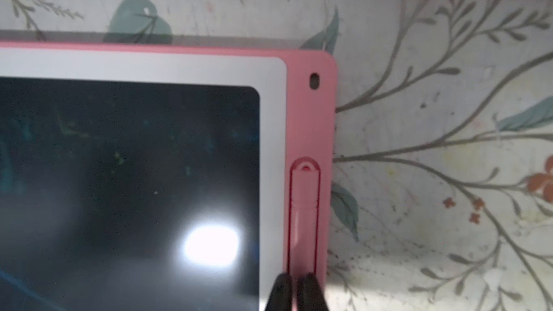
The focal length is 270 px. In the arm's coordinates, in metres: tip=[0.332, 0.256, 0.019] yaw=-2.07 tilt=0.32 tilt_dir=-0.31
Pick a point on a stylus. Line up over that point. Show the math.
Stylus: pixel (304, 215)
Going straight down, the gripper lands at: (302, 274)
Gap right in the image ≈ 0.000 m
Gap up in the image ≈ 0.026 m
Image right, in the arm's axes = (cos(yaw), sin(yaw)) = (cos(-2.07), sin(-2.07)) = (-0.479, -0.878)
Image up, in the arm's axes = (-sin(yaw), cos(yaw)) = (0.878, -0.479)
Move = gap right × image right + gap up × image up = 0.000 × (-0.479, -0.878) + 0.026 × (0.878, -0.479) = (0.023, -0.012) m
Goal = tip + move = (0.332, 0.256) + (0.023, -0.012) = (0.355, 0.244) m
Length of the move = √(0.023² + (-0.012)²) = 0.026 m
Lined up before the move (within 0.02 m)? 0.026 ≥ 0.02, so no
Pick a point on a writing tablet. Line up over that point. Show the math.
Writing tablet: pixel (311, 114)
Going straight down, the gripper lands at: (302, 274)
Gap right in the image ≈ 0.003 m
Gap up in the image ≈ 0.057 m
Image right, in the arm's axes = (cos(yaw), sin(yaw)) = (cos(-2.07), sin(-2.07)) = (-0.479, -0.878)
Image up, in the arm's axes = (-sin(yaw), cos(yaw)) = (0.878, -0.479)
Move = gap right × image right + gap up × image up = 0.003 × (-0.479, -0.878) + 0.057 × (0.878, -0.479) = (0.049, -0.030) m
Goal = tip + move = (0.332, 0.256) + (0.049, -0.030) = (0.381, 0.226) m
Length of the move = √(0.049² + (-0.030)²) = 0.057 m
Lined up before the move (within 0.02 m)? 0.057 ≥ 0.02, so no
